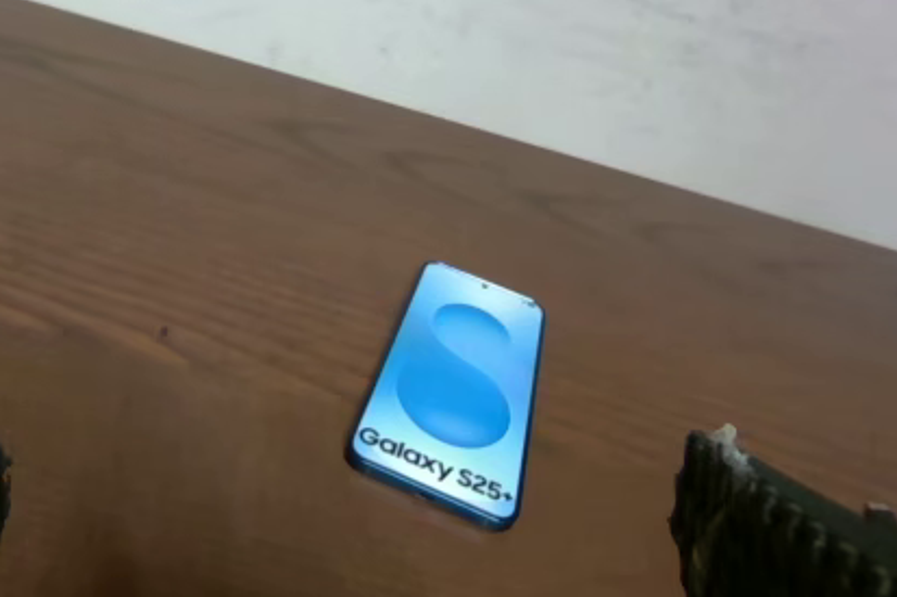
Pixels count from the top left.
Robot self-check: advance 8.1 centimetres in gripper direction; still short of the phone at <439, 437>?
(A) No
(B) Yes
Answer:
B
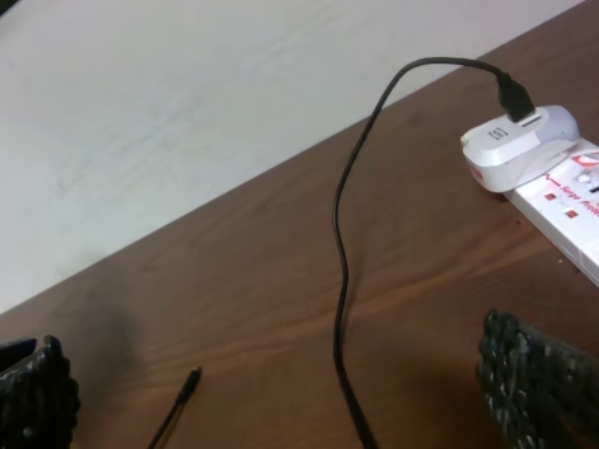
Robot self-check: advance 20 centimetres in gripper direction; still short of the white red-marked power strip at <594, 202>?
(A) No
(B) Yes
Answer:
A
